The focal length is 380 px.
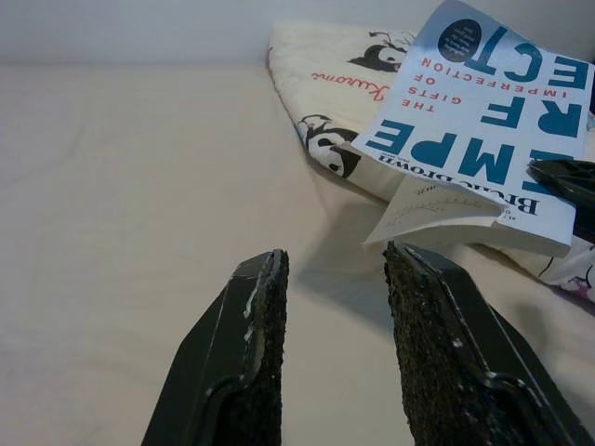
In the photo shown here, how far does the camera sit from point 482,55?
30.3cm

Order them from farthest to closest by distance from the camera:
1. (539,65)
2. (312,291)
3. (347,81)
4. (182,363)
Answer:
1. (347,81)
2. (312,291)
3. (539,65)
4. (182,363)

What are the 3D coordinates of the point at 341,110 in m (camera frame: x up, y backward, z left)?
(0.184, -0.615, -0.070)

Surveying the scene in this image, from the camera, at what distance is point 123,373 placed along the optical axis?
303 millimetres

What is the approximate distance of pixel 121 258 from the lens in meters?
0.389

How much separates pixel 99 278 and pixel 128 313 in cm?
5.5

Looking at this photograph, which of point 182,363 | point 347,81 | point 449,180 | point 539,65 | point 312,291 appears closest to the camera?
point 182,363

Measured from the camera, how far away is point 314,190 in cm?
49.6

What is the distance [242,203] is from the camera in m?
0.468

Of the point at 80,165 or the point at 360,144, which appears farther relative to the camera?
the point at 80,165

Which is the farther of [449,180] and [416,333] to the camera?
[449,180]

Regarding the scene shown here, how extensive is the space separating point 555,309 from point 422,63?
27.2 centimetres

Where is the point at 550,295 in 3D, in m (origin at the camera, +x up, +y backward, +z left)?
(-0.074, -0.385, -0.258)

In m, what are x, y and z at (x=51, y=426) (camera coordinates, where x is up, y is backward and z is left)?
(-0.145, -0.273, 0.177)

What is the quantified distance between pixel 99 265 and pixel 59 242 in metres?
0.059

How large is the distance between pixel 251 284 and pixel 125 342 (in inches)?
11.48

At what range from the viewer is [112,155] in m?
0.530

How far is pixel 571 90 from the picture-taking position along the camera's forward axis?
0.911 feet

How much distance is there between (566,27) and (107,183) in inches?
45.75

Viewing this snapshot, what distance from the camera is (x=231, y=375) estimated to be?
6.0 centimetres

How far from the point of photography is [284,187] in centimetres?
49.7

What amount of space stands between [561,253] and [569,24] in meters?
1.097

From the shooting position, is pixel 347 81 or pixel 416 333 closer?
pixel 416 333
